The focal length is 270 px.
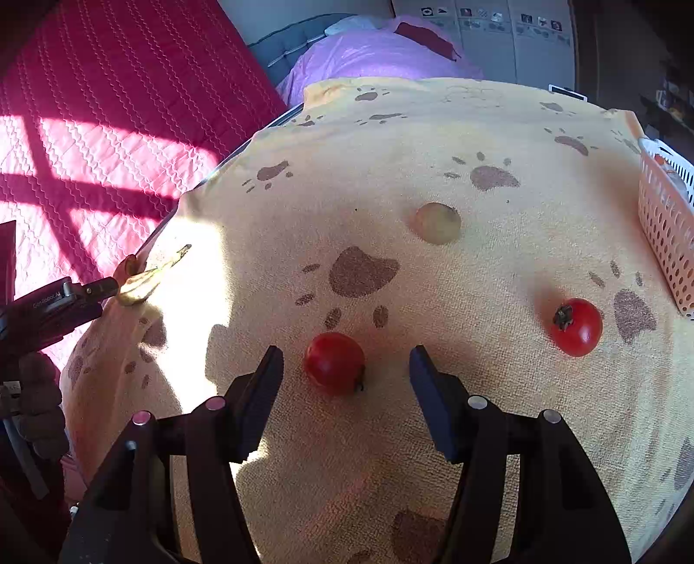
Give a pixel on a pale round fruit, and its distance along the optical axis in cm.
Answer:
(437, 222), 14.9 cm

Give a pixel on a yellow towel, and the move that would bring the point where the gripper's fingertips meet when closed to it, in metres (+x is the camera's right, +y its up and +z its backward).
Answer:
[390,419], offset (0.020, -0.025, 0.020)

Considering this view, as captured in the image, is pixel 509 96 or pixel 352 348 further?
pixel 509 96

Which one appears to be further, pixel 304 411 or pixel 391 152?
pixel 391 152

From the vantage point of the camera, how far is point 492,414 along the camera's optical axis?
6.6 centimetres

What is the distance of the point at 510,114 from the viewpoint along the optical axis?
0.248m

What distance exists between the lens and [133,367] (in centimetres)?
16.1

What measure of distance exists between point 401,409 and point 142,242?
0.885m

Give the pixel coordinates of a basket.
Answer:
(664, 217)

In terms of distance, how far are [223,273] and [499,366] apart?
0.201m

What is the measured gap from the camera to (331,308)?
0.512ft

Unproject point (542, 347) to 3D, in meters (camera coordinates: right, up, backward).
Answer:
(0.102, -0.032, -0.107)

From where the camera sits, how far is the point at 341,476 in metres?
0.097

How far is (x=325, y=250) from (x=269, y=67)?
4.685ft

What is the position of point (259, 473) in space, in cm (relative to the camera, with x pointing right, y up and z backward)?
(-4.2, -9.4, -10.4)

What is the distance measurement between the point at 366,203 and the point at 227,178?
0.221 m

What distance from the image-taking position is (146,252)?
263mm

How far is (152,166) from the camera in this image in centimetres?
64.1

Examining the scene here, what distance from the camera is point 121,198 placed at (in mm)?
583

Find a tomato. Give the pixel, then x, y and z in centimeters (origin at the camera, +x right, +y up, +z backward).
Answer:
(334,362), at (-0.4, -3.4, -11.4)

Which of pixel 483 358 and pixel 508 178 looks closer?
pixel 483 358
